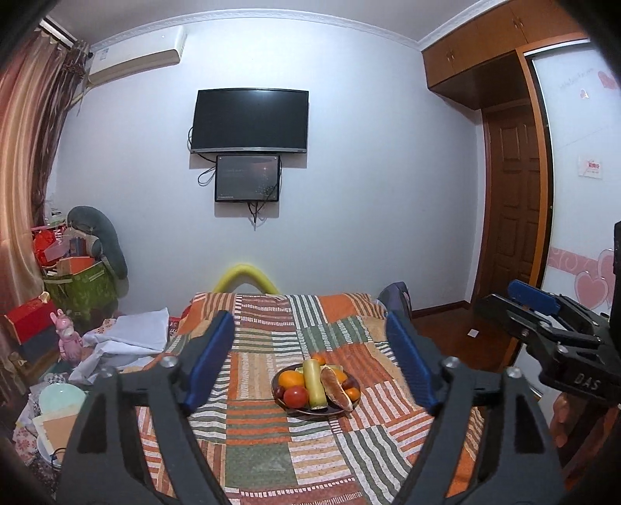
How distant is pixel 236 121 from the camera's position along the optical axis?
4.083ft

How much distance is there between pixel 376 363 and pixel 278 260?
110.0 centimetres

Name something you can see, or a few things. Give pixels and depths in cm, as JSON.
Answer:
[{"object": "tomato", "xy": [295, 396], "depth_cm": 38.2}, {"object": "yellow-green fruit", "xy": [313, 384], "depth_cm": 41.8}, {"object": "bed", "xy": [255, 439], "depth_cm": 31.9}]

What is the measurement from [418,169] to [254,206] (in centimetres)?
126.1

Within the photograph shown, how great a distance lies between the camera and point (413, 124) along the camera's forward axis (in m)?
1.57

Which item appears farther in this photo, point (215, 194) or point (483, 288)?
point (483, 288)

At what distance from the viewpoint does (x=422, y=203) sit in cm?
172.2

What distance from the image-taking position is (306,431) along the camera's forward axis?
1.144 feet

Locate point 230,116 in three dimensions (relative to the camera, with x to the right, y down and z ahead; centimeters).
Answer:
(-49.5, -81.6, 122.9)

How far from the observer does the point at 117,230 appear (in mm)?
1248

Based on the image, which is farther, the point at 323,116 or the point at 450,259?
the point at 450,259

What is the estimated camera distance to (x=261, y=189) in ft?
4.50

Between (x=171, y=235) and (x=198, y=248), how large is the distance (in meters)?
0.21

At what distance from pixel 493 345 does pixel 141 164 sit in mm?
2893

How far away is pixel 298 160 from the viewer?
145.7cm

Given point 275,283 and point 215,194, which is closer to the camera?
point 215,194

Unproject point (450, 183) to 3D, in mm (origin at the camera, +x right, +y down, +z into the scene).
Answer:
(1189, -575, 1749)

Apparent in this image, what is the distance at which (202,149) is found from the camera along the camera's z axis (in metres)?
1.24
